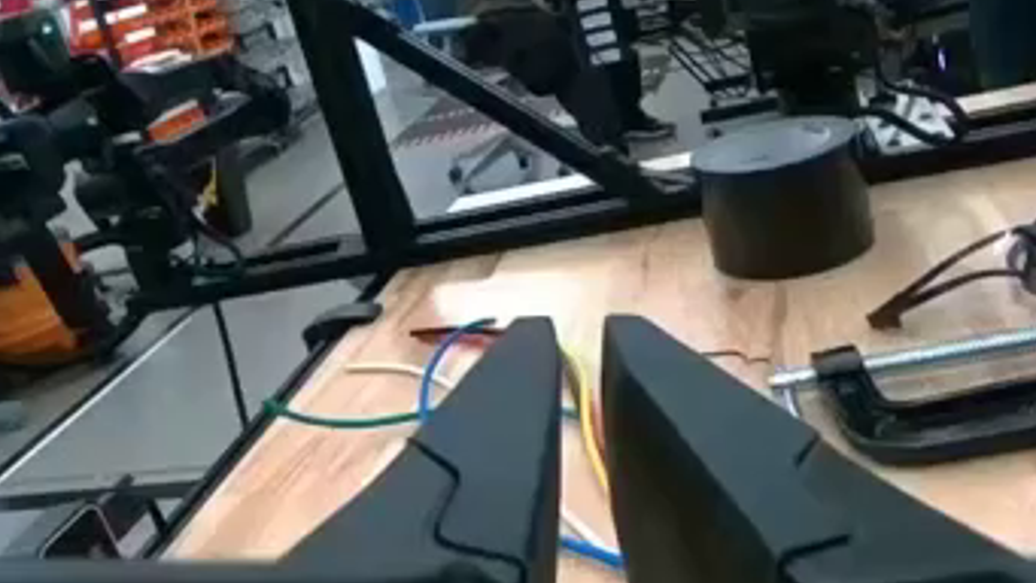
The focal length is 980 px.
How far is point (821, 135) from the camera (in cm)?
62.0
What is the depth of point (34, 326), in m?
3.294
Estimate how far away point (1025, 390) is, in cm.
40.8
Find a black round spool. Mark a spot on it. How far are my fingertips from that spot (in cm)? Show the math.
Where the fingertips would meet: pixel (575, 365), depth ≈ 10.9 cm
Black round spool: pixel (782, 189), depth ≈ 58.9 cm
Ahead = object depth − fingertip depth = 58.9 − 10.9 = 48.0 cm
Right of the fingertips ≈ 17.1 cm
Down from the fingertips ≈ -2.4 cm
Straight-line distance = √(ahead² + right² + down²) = √(48.0² + 17.1² + (-2.4)²) = 51.0 cm
